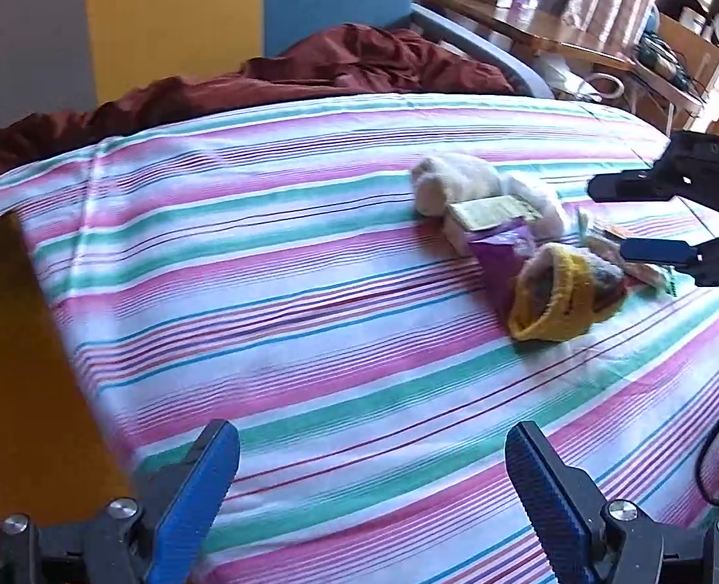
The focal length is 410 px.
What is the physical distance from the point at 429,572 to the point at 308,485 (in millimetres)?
72

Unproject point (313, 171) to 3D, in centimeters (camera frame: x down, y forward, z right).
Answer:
(-10.3, 34.1, -3.9)

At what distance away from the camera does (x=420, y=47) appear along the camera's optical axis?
25.35 inches

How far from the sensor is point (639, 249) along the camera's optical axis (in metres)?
0.245

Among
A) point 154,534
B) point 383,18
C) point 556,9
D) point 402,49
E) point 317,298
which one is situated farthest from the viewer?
point 556,9

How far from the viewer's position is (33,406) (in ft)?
0.595

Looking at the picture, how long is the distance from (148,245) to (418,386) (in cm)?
20.9

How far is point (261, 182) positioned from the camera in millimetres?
323

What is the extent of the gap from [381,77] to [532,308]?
48.5 cm

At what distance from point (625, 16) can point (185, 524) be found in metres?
1.923

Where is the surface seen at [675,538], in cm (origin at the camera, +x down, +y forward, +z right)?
(5.1, 5.5, 6.6)

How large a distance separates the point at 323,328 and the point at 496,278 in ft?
0.390

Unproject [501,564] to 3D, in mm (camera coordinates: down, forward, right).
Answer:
(132, 160, 69)

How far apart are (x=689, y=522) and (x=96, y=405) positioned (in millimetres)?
373

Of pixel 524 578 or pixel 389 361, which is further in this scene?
pixel 389 361

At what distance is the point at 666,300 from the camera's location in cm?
29.6

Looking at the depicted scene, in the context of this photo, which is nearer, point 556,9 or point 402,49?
point 402,49

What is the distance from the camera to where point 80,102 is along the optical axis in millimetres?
676

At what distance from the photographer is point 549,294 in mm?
243

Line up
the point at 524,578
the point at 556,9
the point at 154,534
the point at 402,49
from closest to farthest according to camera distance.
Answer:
the point at 154,534 → the point at 524,578 → the point at 402,49 → the point at 556,9

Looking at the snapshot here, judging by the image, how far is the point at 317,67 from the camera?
1.720ft

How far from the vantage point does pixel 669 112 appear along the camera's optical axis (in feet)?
4.735

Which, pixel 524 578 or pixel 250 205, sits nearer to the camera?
pixel 524 578
